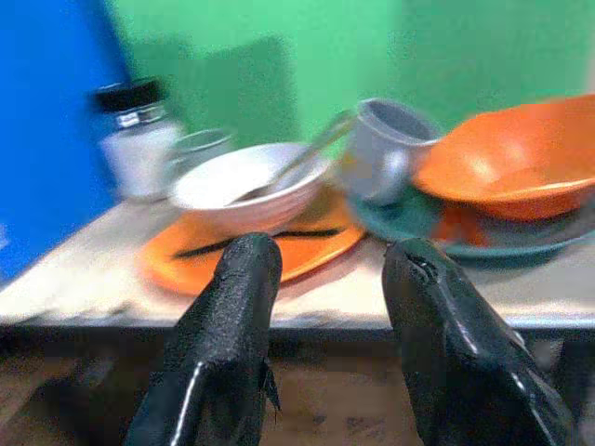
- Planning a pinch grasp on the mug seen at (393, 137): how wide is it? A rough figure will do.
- 7 cm
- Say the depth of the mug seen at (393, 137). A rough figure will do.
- 33 cm
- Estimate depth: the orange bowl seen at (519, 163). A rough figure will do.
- 40 cm
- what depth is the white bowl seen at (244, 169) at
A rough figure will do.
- 44 cm
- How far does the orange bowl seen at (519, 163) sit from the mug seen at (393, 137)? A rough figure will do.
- 16 cm
